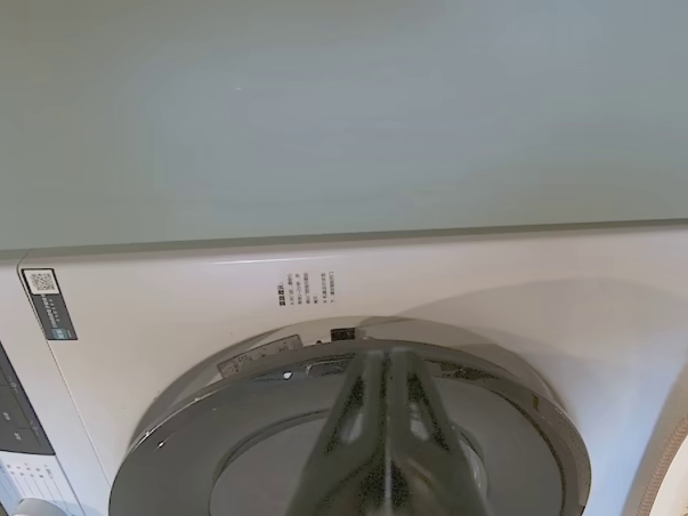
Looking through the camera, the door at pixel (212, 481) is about 52.5 cm away.
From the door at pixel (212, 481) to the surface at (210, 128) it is 33.4 cm.
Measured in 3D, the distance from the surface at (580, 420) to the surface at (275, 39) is 44.0 cm.
